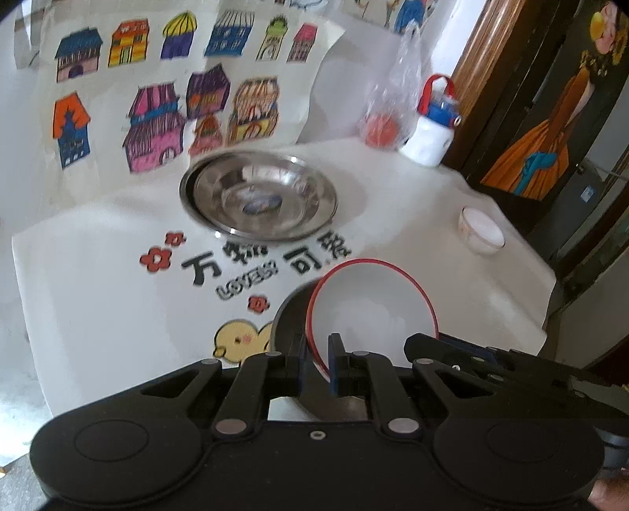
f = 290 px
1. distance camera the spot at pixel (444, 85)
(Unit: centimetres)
49.3 centimetres
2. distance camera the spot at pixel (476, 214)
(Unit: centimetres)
42.5 centimetres
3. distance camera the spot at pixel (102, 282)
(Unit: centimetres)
20.9 centimetres
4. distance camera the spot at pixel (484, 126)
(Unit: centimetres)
66.1 centimetres
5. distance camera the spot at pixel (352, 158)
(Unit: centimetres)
47.5 centimetres
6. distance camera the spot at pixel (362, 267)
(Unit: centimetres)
17.3 centimetres
